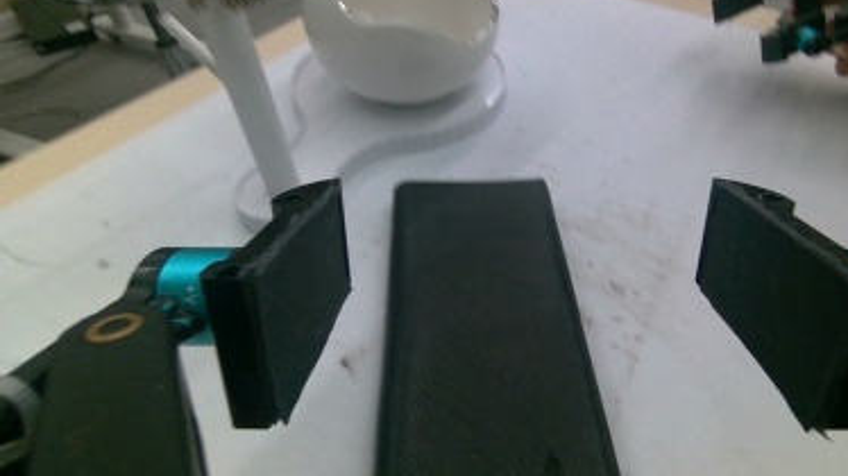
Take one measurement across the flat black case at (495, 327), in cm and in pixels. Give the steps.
True size ≈ 9.1 cm
Edges: (386, 327), (581, 327)
Apparent size = 581 − 386 = 195 px
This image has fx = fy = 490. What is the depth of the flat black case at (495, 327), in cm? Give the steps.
Distance from the camera = focal length × true size ÷ apparent size = 490 × 9.1 ÷ 195 = 22.9 cm
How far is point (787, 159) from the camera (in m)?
0.350
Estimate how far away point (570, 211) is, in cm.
30.7
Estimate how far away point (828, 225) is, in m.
0.306
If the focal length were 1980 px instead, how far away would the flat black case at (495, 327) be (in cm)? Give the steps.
Distance from the camera = focal length × true size ÷ apparent size = 1980 × 9.1 ÷ 195 = 92.4 cm
